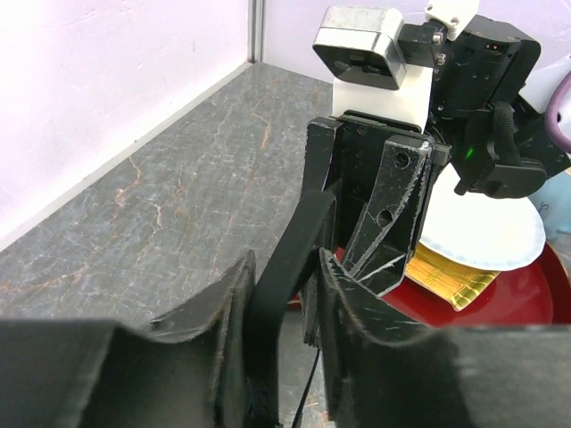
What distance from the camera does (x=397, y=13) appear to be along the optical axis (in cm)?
16.1

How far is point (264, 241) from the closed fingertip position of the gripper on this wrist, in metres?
0.307

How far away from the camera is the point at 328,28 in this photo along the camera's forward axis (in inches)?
6.87

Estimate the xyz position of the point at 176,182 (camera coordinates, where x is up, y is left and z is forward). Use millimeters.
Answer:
(48, 167, 510)

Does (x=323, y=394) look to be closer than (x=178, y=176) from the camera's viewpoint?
Yes

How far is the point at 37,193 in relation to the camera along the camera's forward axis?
45.7 cm

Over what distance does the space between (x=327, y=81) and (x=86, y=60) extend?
0.512 metres

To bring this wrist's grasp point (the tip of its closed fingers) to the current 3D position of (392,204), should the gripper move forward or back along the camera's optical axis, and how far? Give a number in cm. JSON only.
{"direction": "forward", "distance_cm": 4.3}

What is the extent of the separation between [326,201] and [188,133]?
50.3 cm

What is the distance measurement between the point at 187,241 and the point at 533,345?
0.437 metres

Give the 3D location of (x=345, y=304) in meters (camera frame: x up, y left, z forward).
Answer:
(-0.022, -0.014, 0.088)

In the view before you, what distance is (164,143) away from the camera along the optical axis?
57.0 centimetres

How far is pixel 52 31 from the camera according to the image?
40.1 cm

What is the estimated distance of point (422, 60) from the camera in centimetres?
17.3

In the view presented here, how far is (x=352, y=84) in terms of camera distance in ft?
0.672

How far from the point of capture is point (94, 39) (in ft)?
1.486

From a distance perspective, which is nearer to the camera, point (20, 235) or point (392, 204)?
point (392, 204)

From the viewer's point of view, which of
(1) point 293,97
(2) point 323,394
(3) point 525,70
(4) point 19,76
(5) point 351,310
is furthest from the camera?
(1) point 293,97

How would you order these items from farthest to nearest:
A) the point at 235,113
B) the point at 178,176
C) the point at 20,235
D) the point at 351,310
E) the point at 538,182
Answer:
the point at 235,113 > the point at 178,176 > the point at 20,235 > the point at 538,182 > the point at 351,310

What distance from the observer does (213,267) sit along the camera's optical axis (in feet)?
1.375

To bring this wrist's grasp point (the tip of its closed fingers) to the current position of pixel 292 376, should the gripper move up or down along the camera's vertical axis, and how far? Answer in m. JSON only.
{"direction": "down", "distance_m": 0.141}

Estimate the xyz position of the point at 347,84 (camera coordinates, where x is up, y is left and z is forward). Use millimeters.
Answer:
(78, -34, 207)

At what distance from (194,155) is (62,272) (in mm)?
251

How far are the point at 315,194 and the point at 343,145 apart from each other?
2.82 inches

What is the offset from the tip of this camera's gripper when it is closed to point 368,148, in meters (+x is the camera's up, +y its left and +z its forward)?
(0.057, -0.047, 0.051)

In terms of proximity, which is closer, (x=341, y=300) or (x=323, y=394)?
(x=341, y=300)

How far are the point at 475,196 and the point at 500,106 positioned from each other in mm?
281
